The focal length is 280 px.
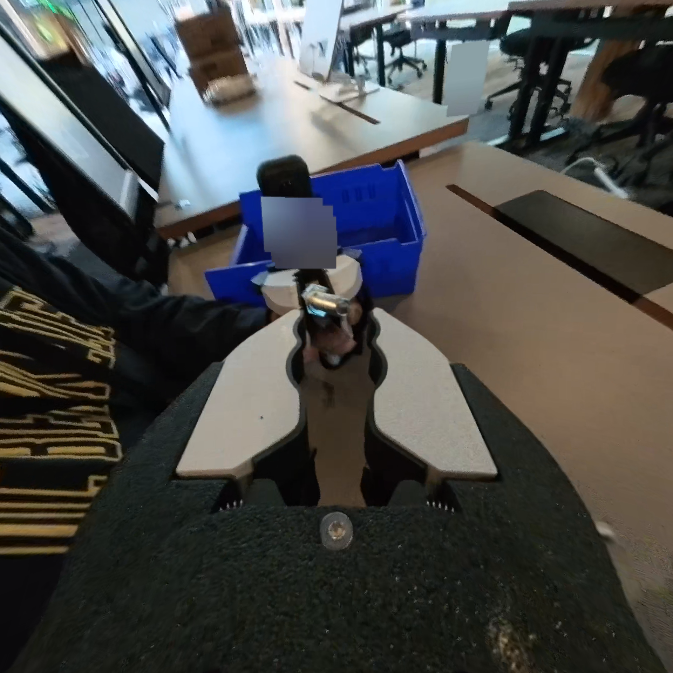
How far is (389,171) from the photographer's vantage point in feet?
1.519

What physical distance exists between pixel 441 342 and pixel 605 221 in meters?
0.338

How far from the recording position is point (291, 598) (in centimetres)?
4.1

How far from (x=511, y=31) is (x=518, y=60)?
1018mm

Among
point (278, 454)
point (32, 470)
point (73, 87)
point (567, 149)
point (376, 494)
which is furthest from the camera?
point (567, 149)

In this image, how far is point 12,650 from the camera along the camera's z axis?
13.4cm

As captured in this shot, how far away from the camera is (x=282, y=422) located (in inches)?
2.85

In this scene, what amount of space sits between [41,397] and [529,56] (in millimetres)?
2817

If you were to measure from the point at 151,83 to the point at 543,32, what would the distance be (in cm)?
188.4

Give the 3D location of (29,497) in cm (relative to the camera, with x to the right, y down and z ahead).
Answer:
(-18.1, 9.5, 16.6)

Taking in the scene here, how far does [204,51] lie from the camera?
1.450 meters

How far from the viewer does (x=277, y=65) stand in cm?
167.2

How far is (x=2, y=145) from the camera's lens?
3033 millimetres

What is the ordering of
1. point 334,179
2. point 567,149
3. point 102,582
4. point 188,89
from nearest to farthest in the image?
point 102,582
point 334,179
point 188,89
point 567,149

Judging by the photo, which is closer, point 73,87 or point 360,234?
point 360,234

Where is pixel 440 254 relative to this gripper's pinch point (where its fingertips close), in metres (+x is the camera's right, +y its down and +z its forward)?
(0.167, -0.121, 0.310)

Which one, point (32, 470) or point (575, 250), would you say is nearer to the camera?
point (32, 470)

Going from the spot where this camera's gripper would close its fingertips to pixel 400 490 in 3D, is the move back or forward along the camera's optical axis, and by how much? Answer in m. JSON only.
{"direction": "back", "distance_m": 0.085}

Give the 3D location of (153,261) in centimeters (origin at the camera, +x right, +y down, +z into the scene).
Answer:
(-68.1, -27.9, 104.9)

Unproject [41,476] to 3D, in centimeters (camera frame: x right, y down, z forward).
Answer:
(-18.4, 8.7, 17.6)

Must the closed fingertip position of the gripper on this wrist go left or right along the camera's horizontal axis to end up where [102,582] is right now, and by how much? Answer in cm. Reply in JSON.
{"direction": "left", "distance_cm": 3.7}

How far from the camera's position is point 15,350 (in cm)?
22.3

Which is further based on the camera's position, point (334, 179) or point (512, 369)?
point (334, 179)

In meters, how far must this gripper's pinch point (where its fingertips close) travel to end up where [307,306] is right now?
0.025

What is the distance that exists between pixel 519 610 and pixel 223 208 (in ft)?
2.284

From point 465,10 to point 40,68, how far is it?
2464mm

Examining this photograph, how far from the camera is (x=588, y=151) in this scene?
1816mm
